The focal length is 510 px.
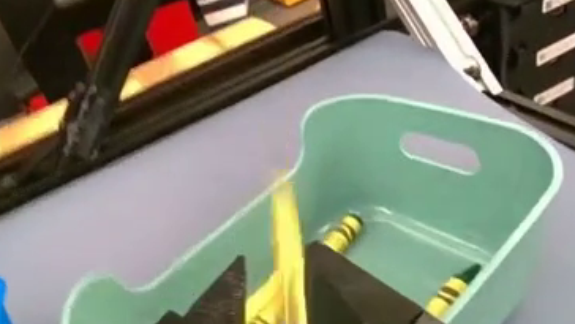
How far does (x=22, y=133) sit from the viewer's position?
0.410 m

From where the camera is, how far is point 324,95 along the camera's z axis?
0.346 m

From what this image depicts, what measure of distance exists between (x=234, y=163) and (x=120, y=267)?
0.308 feet

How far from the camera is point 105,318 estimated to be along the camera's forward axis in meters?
0.170

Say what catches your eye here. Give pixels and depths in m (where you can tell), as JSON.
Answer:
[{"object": "green tray", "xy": [495, 231], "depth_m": 0.209}, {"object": "yellow crayon", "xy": [286, 247]}]

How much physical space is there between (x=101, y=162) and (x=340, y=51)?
0.613ft

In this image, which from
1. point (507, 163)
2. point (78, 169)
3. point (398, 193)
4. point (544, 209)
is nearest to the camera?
point (544, 209)

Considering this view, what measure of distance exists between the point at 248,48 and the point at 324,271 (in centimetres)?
32.9

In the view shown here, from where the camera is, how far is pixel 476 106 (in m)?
0.299

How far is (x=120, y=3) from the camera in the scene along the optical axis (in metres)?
0.291

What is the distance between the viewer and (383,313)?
0.075 meters

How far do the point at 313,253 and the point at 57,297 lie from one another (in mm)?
196

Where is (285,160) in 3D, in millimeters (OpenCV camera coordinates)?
(-2, -1, 300)

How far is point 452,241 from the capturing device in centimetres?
22.3

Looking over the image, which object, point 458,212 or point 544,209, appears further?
point 458,212

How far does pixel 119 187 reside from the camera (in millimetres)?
316

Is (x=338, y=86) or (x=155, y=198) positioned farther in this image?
(x=338, y=86)

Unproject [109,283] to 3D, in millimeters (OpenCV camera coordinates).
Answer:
(-63, 43, 174)
